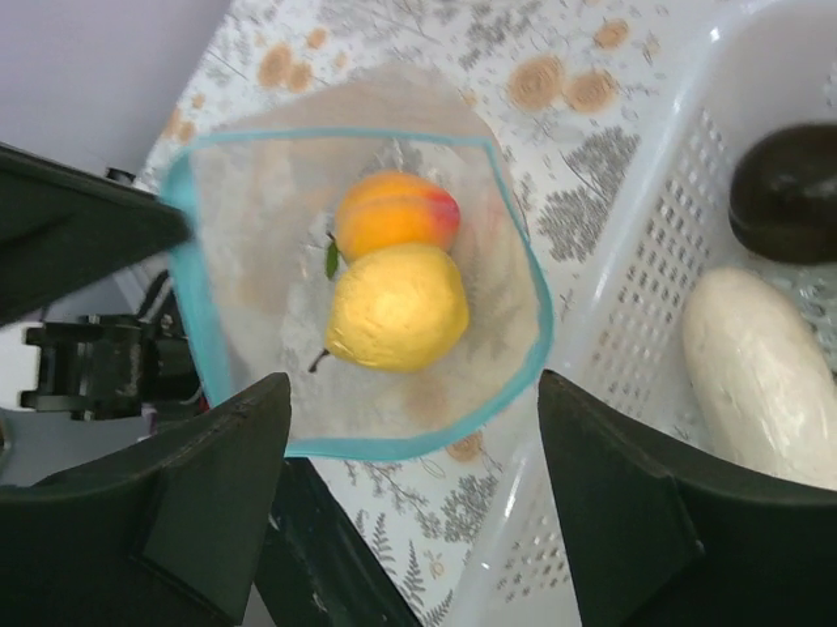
Prompt: Should you shift left or right to be lined up with the peach? Tell me briefly.
Response: From what I can see, left.

Prompt: Should you shift left or right to be lined up with the white basket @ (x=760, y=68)? Tell me briefly.
Response: From what I can see, right.

Prompt: Quick check: fingertips to the peach, along the approach axis, how far? Tell me briefly.
Response: Estimated 0.162 meters.

Prompt: Tell me whether the jaws would still fall short of the white basket once pushed 0.058 meters along their axis.
Response: Yes

